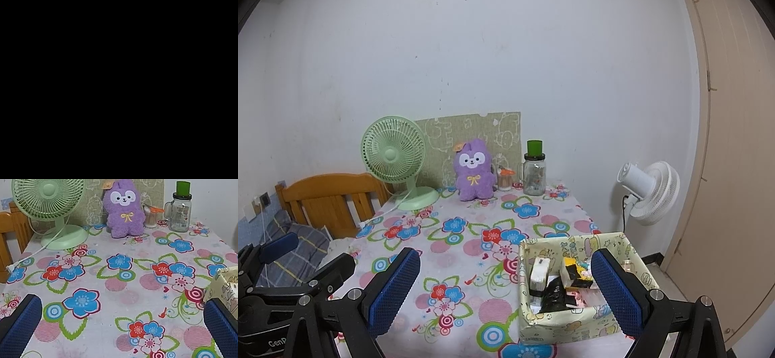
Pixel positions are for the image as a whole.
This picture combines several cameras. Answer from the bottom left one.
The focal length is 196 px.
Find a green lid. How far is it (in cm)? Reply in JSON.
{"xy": [183, 188], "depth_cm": 65.8}
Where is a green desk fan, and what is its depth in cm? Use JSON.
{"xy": [50, 196], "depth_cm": 50.4}
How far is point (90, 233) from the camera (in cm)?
73.3
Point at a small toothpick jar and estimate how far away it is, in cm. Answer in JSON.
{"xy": [151, 220], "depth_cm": 75.1}
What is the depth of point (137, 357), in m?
0.290
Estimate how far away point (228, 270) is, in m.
0.339
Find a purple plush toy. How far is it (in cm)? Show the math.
Location: (124, 209)
Edges: (107, 211), (140, 204)
Size in pixels = sqrt((140 - 107)^2 + (211 - 204)^2) = 34 px
True size ≈ 12.2 cm
Depth = focal length * true size / size in pixels = 196 * 12.2 / 34 = 70.3 cm
